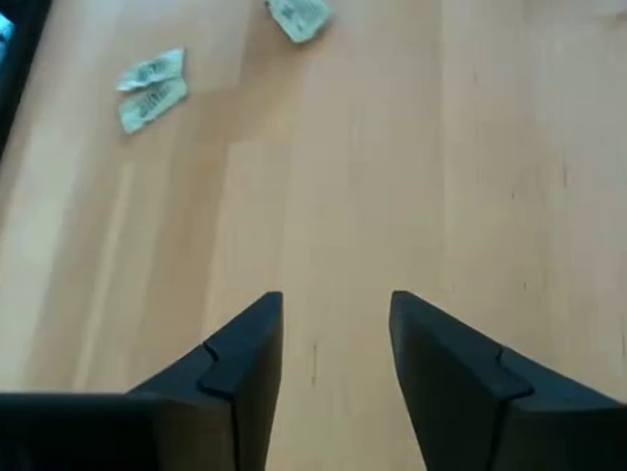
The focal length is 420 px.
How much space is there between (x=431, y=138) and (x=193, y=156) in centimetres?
16.3

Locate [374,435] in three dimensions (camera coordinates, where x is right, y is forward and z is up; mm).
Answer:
(29, 206, -97)

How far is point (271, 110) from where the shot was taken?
0.966 ft

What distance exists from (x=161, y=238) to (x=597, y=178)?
0.256 metres

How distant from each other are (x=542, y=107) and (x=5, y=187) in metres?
0.411

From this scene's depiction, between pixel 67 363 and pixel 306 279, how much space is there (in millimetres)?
173

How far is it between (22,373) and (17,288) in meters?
0.067

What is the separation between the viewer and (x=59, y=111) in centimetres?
36.5

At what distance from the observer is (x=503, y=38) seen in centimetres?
26.1

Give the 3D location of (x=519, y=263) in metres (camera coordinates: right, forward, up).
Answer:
(0.101, 0.215, -0.014)

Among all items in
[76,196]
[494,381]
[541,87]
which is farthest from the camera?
[76,196]

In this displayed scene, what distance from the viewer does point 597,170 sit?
22.0cm

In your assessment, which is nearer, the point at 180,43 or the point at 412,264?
the point at 412,264

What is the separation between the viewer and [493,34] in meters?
0.264

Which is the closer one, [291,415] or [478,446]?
[478,446]

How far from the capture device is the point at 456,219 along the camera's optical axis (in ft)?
0.761

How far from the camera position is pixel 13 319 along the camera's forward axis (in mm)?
296

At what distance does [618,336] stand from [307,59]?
0.798 ft

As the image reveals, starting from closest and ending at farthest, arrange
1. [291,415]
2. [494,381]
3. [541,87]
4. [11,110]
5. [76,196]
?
1. [494,381]
2. [291,415]
3. [541,87]
4. [76,196]
5. [11,110]

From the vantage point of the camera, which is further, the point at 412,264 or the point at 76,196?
the point at 76,196

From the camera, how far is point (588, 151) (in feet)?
0.737

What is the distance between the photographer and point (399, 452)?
0.658 feet

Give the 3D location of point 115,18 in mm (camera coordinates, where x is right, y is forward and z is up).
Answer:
(-186, 384, 202)
